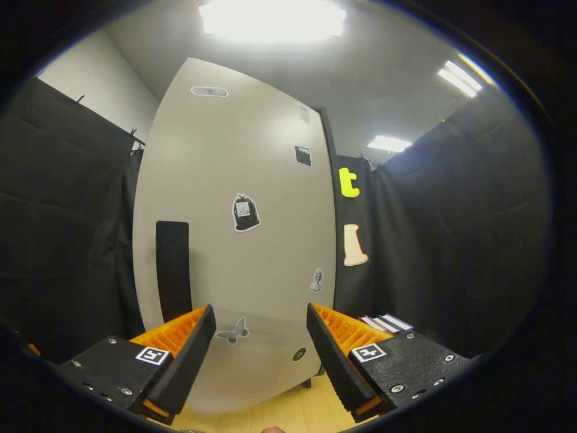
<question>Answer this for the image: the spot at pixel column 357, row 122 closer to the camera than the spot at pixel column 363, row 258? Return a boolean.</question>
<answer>False</answer>
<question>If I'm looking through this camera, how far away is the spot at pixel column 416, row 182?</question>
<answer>14.1 in.</answer>
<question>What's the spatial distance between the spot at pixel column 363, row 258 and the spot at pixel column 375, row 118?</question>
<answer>53.4 in</answer>
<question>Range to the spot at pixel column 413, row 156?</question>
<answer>Close to 14.2 in.</answer>
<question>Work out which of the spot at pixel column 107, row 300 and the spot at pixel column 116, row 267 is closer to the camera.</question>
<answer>The closer one is the spot at pixel column 107, row 300.</answer>
